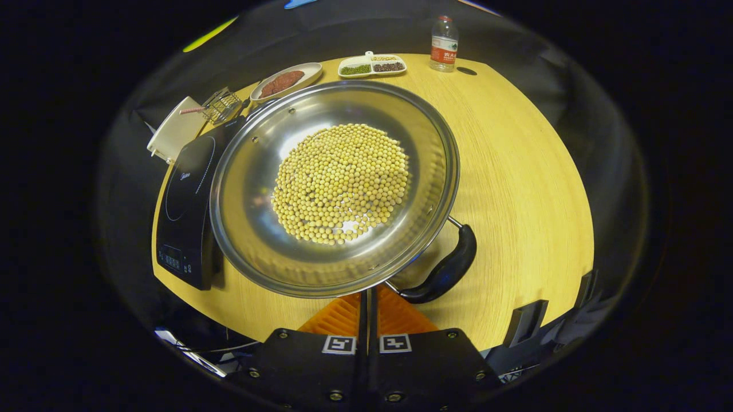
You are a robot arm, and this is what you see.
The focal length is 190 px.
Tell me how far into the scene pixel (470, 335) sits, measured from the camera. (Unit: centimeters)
About 13.2 cm.

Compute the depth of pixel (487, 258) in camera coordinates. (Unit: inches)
About 6.3 in.

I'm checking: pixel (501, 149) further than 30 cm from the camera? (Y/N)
N.

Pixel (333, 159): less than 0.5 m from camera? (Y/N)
Y.

